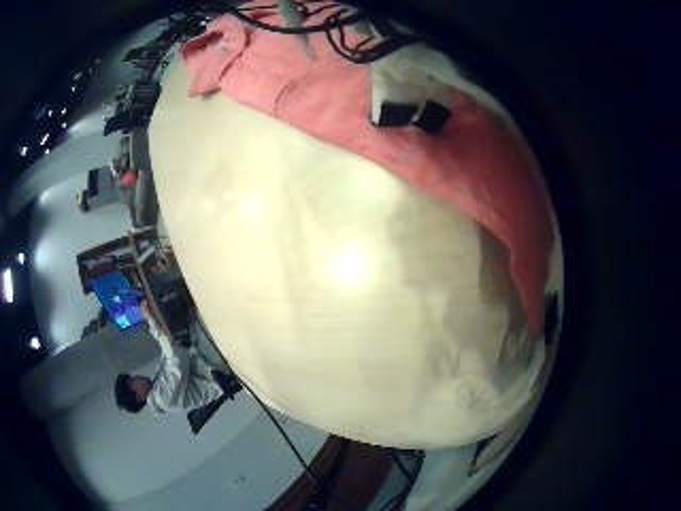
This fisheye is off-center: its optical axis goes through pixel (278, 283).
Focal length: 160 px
- 3D distance between the spot at (235,158) and the spot at (362,401): 234mm
- which farther the spot at (371,273) or the spot at (362,401): the spot at (362,401)
- the spot at (205,220) depth (from camera): 162mm
- lens-to-spot at (260,414) distance: 1482mm
- the spot at (235,158) depth (from camera): 104mm
- closest to lens, the spot at (403,322) or the spot at (196,273): the spot at (403,322)
